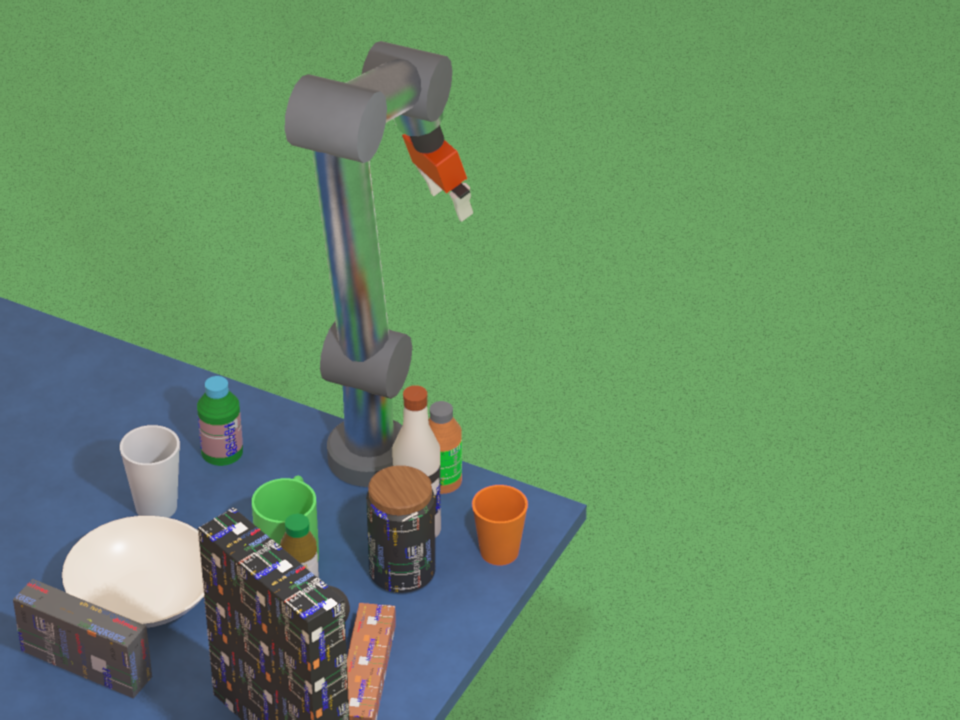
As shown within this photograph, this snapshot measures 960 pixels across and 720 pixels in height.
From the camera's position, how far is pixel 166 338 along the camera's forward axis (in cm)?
481.3

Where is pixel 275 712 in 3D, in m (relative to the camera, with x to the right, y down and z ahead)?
(-0.238, 0.411, 3.005)

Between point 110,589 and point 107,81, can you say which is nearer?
point 110,589

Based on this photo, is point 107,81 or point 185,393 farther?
point 107,81

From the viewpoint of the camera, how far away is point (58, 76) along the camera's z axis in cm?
547.5

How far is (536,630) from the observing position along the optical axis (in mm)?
4242

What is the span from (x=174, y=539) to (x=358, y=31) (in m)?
2.51

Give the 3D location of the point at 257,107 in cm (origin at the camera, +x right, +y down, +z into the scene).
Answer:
(-46.5, -52.7, 538.9)

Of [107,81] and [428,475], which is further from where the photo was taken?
[107,81]

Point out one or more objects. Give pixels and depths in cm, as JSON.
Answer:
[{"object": "bottle", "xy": [447, 445], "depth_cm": 334.1}, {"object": "box", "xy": [369, 659], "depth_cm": 312.0}]

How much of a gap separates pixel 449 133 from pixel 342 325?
211.5cm

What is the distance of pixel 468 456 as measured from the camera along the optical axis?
4.57m

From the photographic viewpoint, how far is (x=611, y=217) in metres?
5.10

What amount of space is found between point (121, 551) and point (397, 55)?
0.72 m

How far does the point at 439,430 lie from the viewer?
3.33 metres

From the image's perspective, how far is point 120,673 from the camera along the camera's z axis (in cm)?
309.9

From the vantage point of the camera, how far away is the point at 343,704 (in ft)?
9.71

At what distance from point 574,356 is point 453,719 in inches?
36.18
